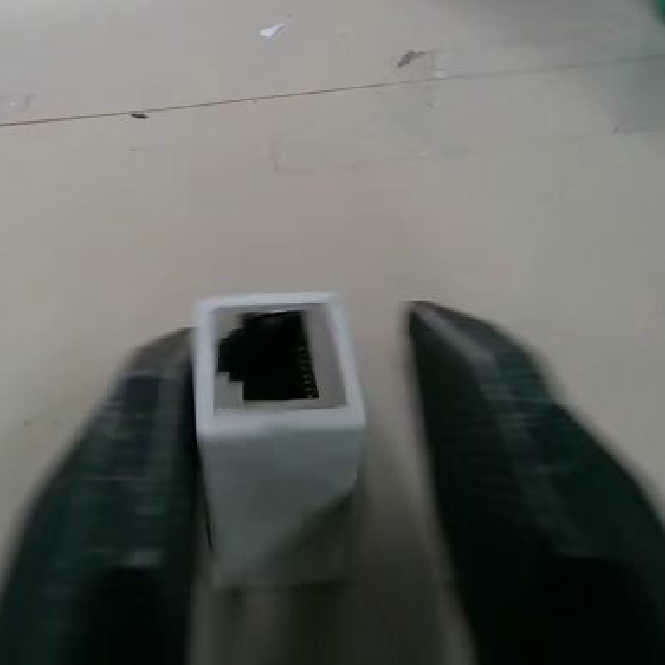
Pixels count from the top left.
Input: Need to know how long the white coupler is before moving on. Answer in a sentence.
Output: Measured end to end, the white coupler is approximately 38 millimetres.
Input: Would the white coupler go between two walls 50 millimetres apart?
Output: Yes.
